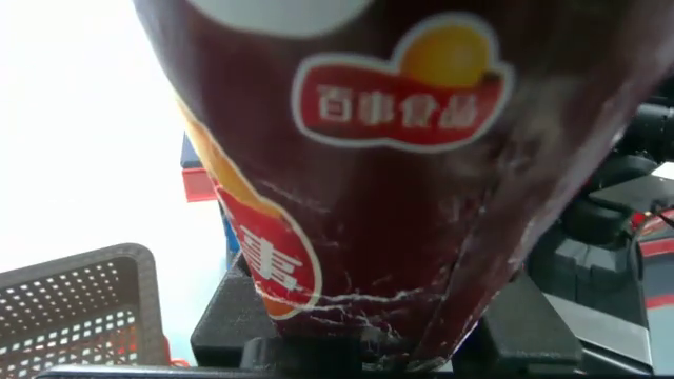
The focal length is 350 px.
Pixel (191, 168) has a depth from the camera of 399 millimetres.
